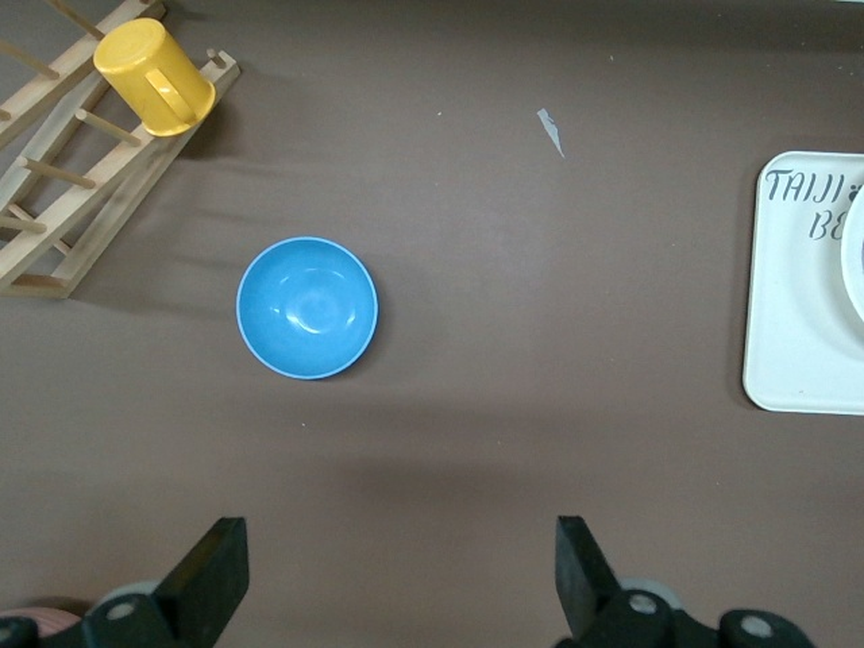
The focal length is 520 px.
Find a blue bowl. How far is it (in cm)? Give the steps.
Position in the image: (307, 300)
Opposite edges: (236, 308), (377, 308)
Size in pixels = 377 − 236 = 141 px
Physical size ≈ 13.3 cm
Depth = focal length × physical size / size in pixels = 520 × 13.3 / 141 = 49.0 cm
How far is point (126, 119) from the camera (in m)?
0.542
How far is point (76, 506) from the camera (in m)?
0.560
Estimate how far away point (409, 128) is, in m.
0.536
